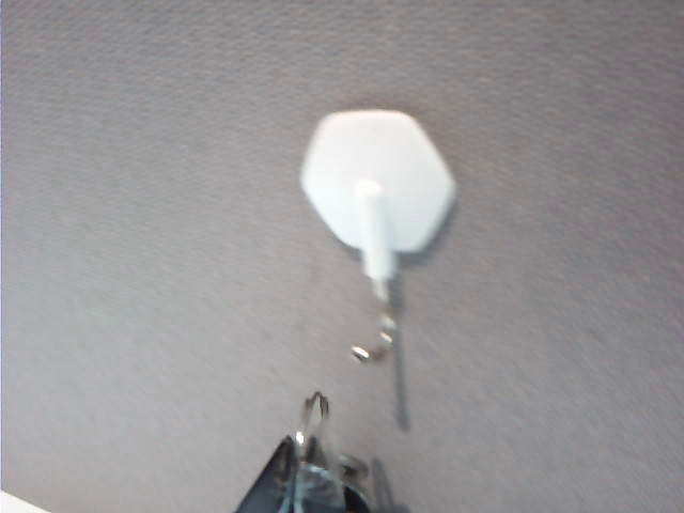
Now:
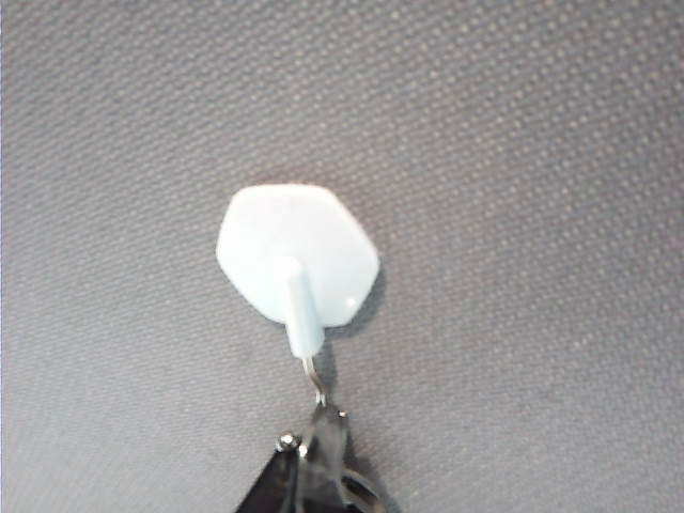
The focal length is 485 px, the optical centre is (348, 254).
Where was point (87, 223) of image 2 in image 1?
[187, 140]
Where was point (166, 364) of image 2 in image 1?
[240, 279]
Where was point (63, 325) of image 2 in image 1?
[154, 235]
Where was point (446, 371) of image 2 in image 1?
[499, 303]
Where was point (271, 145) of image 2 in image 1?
[361, 72]
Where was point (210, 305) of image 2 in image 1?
[286, 224]
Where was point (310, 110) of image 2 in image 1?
[401, 40]
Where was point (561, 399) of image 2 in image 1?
[609, 339]
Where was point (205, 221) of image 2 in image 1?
[292, 143]
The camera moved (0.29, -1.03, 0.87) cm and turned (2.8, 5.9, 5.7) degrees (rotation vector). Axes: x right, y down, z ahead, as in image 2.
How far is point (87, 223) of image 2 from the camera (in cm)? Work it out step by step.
Same point in image 1: (187, 140)
Lens distortion: small
Corrected for the turn = (187, 140) rotated by (-2.8, -5.9, -5.7) degrees = (121, 180)
Parallax in y = 180 - 223 = -43 px
Pixels from centre = 180 - 254 = -74 px
Depth = (focal length * move down - pixels from centre * move ahead) / parallax = (485 * (-1.03) - (-74) * 0.87) / (-43) = (-499.55 - (-64.38)) / (-43) = -435.17 / (-43) = 10.1 cm
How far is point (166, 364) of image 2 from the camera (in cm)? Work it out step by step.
Same point in image 1: (240, 279)
Lens distortion: small
Corrected for the turn = (240, 279) rotated by (-2.8, -5.9, -5.7) degrees = (190, 317)
Parallax in y = 317 - 364 = -47 px
Pixels from centre = 317 - 254 = 63 px
Depth = (focal length * move down - pixels from centre * move ahead) / parallax = (485 * (-1.03) - 63 * 0.87) / (-47) = (-499.55 - 54.81) / (-47) = -554.36 / (-47) = 11.8 cm
